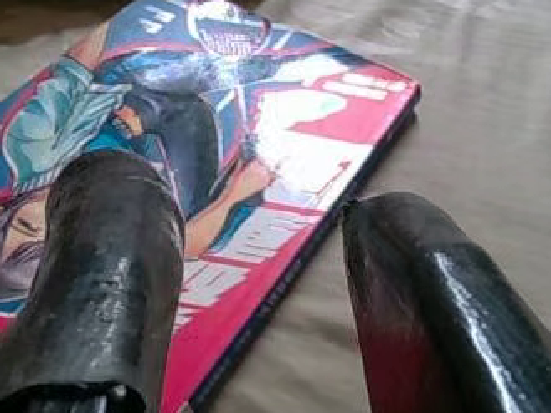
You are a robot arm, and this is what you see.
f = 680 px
Please give distance of pixel (225, 142) from pixel (46, 181). Give it in centimetres. Number only. 7.9
Would you say pixel (46, 181) or pixel (175, 263) is farther from the camera? pixel (46, 181)
Compute the norm of the vector from pixel (471, 276) to pixel (253, 281). Give it in centimetres. Number only. 18.8
